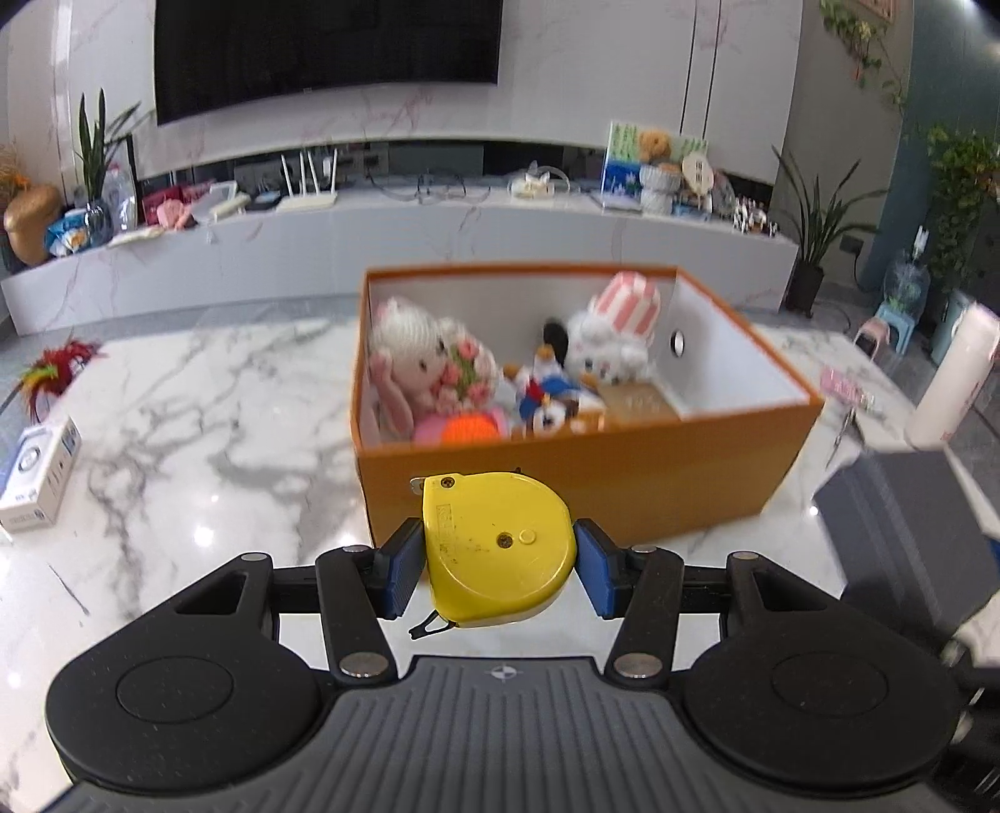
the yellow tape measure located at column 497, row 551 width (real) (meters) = 0.04
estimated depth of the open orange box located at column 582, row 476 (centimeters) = 23
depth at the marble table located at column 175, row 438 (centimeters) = 33
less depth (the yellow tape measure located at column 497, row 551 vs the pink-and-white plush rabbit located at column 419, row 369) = yellow tape measure
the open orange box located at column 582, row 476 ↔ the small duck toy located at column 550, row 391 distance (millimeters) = 119
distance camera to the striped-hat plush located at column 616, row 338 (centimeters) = 36
